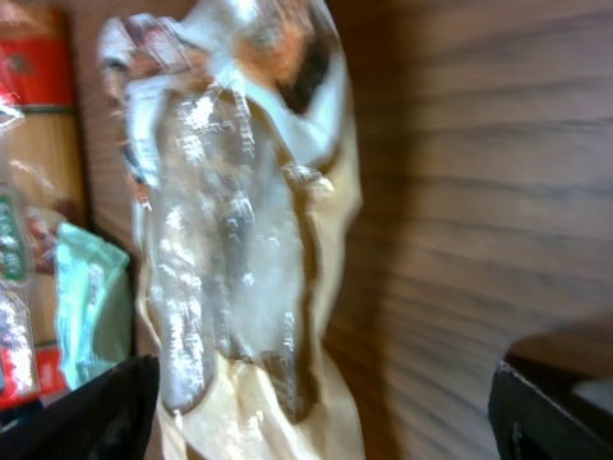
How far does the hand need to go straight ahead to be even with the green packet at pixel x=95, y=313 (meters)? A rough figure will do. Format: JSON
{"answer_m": 0.14}

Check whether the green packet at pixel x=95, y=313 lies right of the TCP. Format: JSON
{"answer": false}

